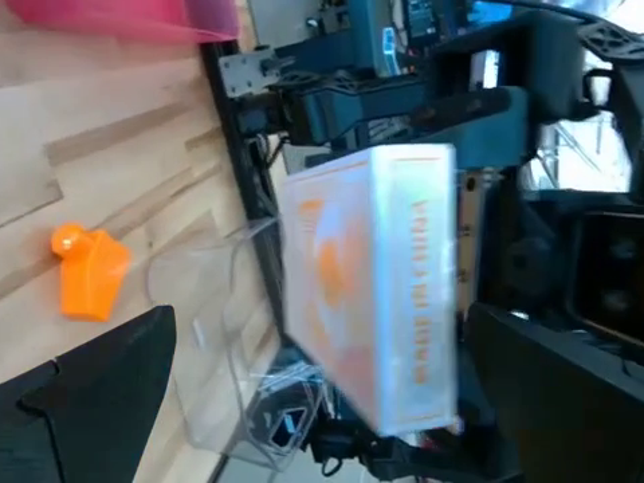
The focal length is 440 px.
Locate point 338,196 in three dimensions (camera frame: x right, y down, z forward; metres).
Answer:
(0.004, -0.011, 0.111)

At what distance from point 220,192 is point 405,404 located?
1.630 feet

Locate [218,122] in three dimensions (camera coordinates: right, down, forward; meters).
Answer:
(-0.138, -0.157, 0.565)

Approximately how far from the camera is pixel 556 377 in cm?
8.0

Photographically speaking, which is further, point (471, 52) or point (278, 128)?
point (278, 128)

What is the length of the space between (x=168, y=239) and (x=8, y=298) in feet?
0.606

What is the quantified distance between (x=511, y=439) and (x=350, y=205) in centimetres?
6.1

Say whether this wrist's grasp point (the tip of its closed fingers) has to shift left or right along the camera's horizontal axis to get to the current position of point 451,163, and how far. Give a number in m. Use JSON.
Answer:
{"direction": "right", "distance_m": 0.028}

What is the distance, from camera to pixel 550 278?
0.183 meters

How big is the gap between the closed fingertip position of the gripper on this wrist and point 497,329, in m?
0.039

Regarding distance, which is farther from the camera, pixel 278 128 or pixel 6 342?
pixel 278 128

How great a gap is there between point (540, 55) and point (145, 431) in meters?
0.176

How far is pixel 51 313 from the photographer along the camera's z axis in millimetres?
315

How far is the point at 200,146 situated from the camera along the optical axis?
1.717 ft

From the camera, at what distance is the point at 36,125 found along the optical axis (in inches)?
12.30

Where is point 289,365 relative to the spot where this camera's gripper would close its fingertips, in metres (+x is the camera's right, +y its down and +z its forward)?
(-0.052, 0.169, 0.550)

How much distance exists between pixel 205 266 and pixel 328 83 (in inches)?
10.24

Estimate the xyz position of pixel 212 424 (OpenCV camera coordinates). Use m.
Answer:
(-0.132, 0.220, 0.508)

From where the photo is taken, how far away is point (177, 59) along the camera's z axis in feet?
1.602

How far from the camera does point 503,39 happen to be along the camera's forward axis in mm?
177

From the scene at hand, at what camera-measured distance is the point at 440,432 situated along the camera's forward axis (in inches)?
7.99

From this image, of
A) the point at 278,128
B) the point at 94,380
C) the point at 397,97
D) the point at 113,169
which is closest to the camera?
the point at 94,380

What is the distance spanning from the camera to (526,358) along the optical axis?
88 millimetres

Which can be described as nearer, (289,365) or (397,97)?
(397,97)

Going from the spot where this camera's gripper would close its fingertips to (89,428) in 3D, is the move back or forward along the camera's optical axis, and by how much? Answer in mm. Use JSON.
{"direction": "back", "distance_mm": 44}

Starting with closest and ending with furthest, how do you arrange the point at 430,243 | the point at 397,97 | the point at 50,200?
the point at 430,243, the point at 50,200, the point at 397,97

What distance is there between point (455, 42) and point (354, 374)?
0.155 meters
